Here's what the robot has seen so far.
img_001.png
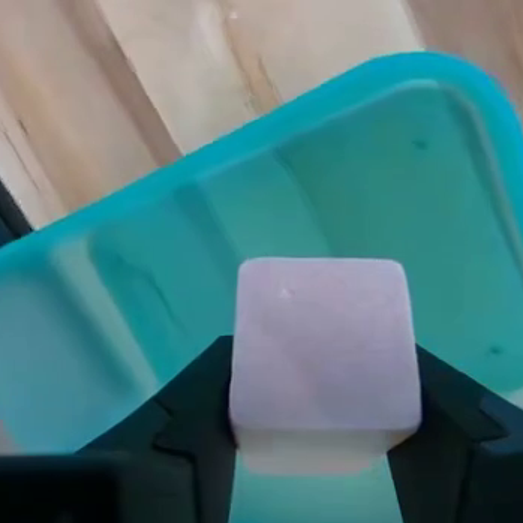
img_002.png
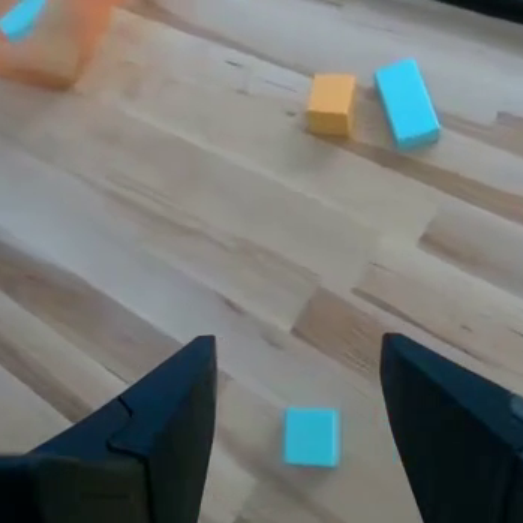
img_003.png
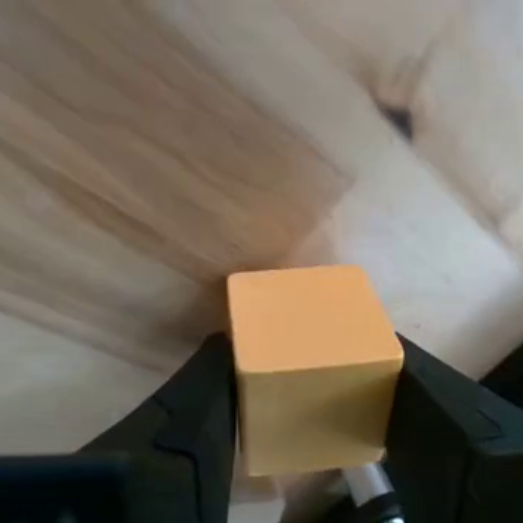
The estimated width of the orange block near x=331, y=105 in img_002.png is 1.3 in.
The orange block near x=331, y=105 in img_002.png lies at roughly 13.1 in from the camera.
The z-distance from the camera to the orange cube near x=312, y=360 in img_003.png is 3.4 in.
